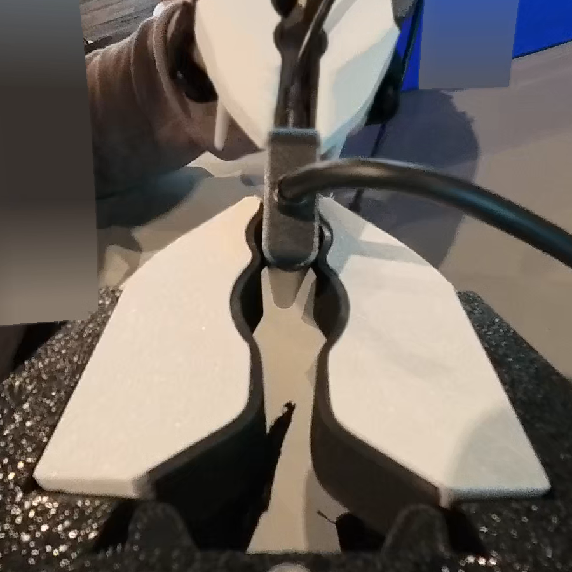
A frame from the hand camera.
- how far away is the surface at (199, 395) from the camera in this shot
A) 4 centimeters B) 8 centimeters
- B
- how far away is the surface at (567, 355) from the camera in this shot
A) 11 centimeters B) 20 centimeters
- B
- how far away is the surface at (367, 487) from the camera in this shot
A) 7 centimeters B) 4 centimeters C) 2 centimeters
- A
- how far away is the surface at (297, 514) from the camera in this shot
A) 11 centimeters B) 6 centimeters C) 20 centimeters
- C
